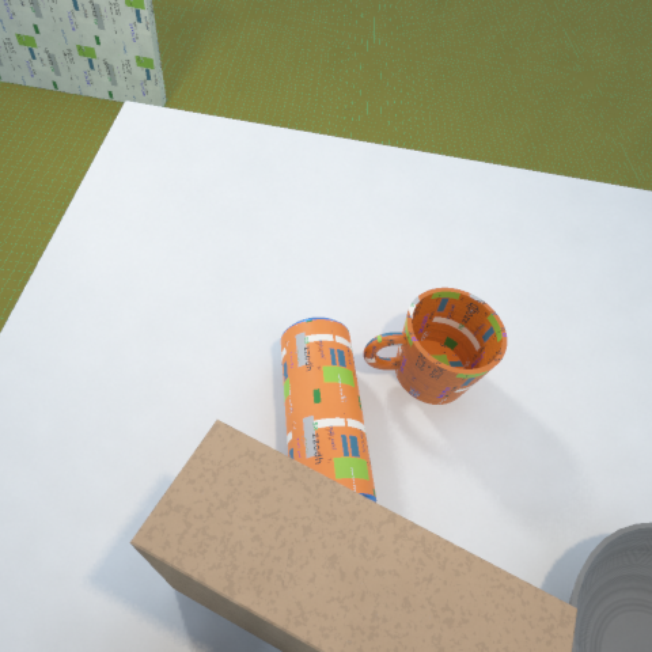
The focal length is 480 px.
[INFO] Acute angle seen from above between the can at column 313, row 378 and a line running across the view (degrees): 84 deg
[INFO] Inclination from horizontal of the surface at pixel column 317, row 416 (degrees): 20 deg
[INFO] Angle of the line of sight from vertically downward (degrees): 36 deg
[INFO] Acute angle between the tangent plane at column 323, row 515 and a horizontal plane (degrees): 0 deg
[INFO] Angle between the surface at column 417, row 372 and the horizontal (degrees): 84 deg
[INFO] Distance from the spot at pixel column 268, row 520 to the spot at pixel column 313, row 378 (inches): 5.5 inches
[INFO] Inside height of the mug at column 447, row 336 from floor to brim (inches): 2.3 inches
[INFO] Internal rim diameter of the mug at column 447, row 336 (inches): 2.7 inches
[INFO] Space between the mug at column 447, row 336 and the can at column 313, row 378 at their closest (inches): 0.3 inches
